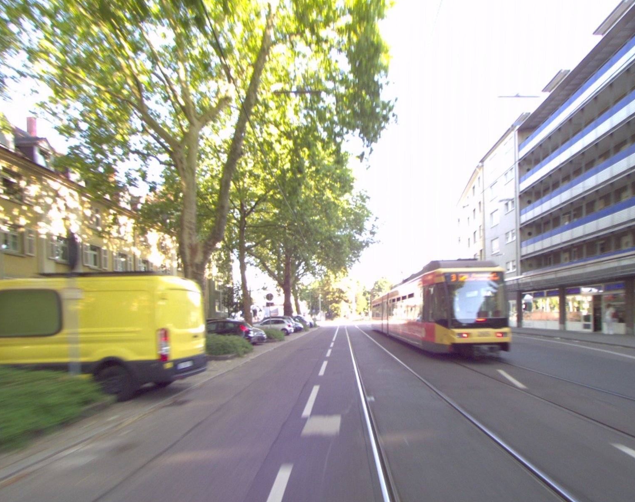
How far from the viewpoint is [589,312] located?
2276 centimetres

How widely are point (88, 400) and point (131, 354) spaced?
1042 mm

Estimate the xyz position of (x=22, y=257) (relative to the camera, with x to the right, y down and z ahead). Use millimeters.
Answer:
(-16052, 591, 22221)

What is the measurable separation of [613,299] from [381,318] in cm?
1429

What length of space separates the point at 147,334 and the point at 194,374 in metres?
1.60

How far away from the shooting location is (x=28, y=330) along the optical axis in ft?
24.9

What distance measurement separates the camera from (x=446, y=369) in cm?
1021

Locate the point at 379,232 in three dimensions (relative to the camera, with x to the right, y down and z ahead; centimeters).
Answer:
(764, -191, 4692)

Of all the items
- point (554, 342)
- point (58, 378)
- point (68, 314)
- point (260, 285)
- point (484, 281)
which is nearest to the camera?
point (68, 314)

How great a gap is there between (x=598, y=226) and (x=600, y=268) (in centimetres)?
376

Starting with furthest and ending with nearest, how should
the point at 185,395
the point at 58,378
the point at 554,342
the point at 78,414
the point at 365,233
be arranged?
1. the point at 365,233
2. the point at 554,342
3. the point at 185,395
4. the point at 58,378
5. the point at 78,414

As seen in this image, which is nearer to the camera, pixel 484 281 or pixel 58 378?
pixel 58 378

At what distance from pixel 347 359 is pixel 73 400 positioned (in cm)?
892

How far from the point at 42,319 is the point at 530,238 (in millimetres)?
34556

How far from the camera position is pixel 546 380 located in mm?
8170

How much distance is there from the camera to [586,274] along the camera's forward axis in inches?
837

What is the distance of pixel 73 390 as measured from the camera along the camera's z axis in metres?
6.31

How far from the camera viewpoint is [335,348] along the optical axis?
1790 centimetres

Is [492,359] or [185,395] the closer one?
[185,395]

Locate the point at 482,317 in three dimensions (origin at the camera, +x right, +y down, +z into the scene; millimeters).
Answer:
(6027, 2449, 13271)

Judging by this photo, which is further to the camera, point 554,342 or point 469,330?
point 554,342

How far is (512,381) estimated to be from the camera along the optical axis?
8255mm

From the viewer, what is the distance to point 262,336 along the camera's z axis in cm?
2094
